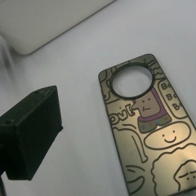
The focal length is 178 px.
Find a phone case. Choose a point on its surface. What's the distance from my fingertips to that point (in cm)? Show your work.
Where the fingertips would meet: pixel (136, 111), depth ≈ 11.2 cm
Phone case: pixel (155, 131), depth ≈ 17.4 cm
Forward = object depth - fingertip depth = 17.4 - 11.2 = 6.2 cm
Right of the fingertips ≈ 2.4 cm
Down from the fingertips ≈ 2.4 cm
Straight-line distance = √(forward² + right² + down²) = √(6.2² + 2.4² + 2.4²) = 7.1 cm
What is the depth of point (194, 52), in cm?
22.9
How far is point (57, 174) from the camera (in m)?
0.185
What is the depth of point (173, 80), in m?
0.214
